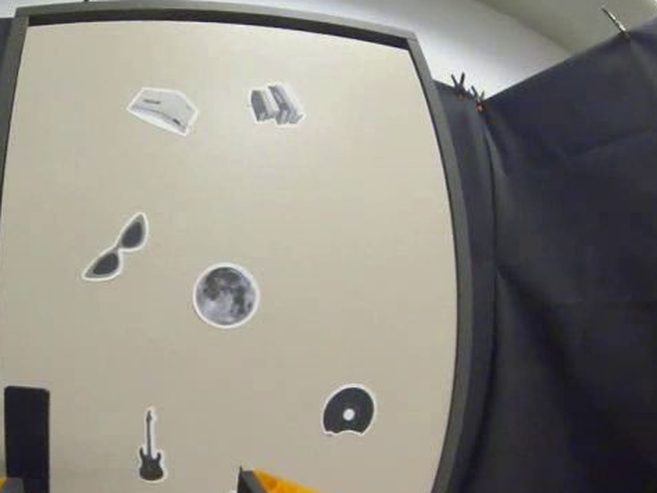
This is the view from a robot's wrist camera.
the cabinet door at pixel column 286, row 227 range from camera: 32.8 cm
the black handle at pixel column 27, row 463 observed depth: 22.3 cm
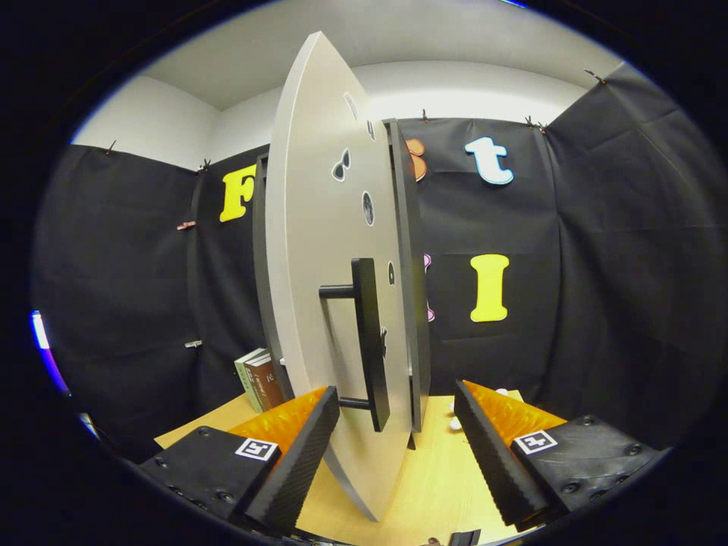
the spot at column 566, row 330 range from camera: 79.5 cm
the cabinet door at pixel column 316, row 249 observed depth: 17.3 cm
